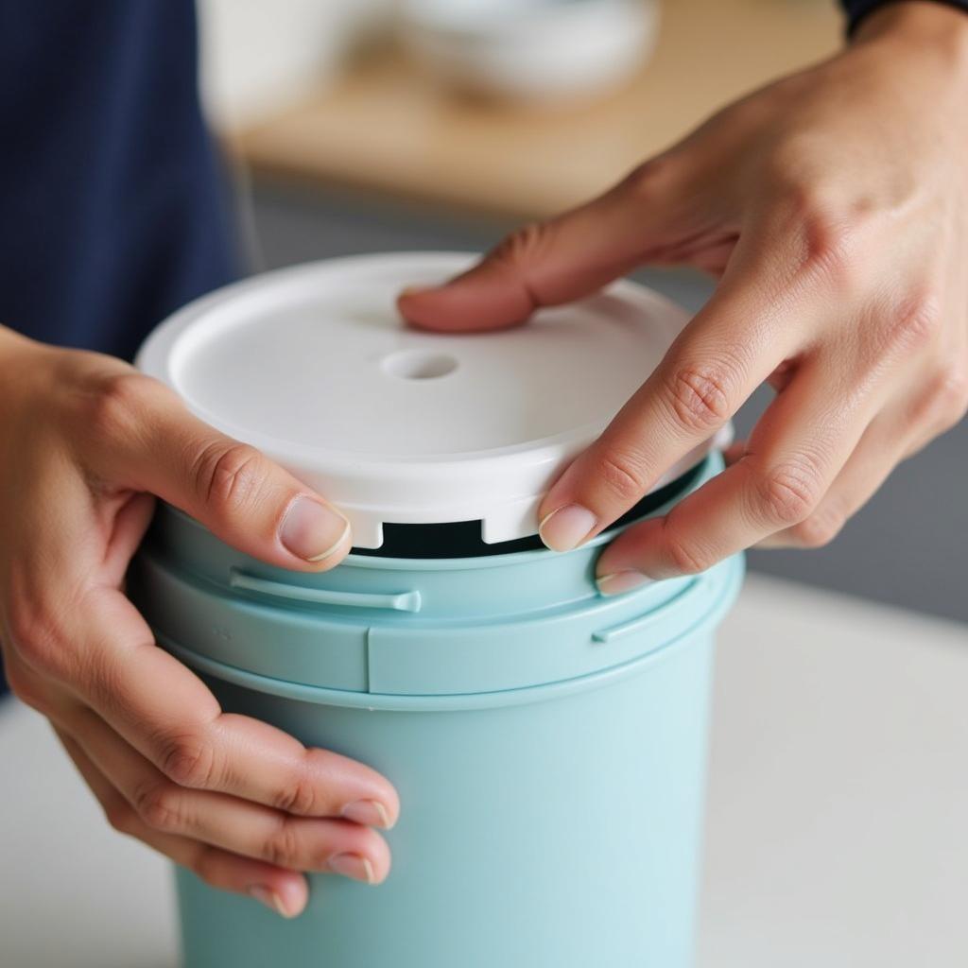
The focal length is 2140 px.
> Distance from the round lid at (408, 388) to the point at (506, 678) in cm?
8.7 cm
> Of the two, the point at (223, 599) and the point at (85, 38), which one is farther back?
The point at (85, 38)
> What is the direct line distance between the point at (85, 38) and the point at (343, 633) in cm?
37.8 cm
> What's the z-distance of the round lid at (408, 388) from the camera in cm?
57.1 cm
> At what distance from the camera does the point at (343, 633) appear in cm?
52.8 cm
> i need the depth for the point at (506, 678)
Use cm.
53.2 cm
